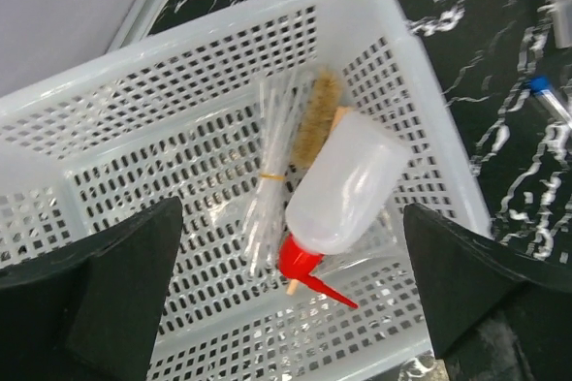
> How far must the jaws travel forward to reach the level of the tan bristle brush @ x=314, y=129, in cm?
16.3
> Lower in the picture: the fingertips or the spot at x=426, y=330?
the spot at x=426, y=330
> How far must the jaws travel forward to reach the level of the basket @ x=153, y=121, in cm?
16.2
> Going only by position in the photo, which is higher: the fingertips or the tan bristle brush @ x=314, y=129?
the tan bristle brush @ x=314, y=129
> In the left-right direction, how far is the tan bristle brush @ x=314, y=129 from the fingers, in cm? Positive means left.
-1.4
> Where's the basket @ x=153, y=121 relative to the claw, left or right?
left
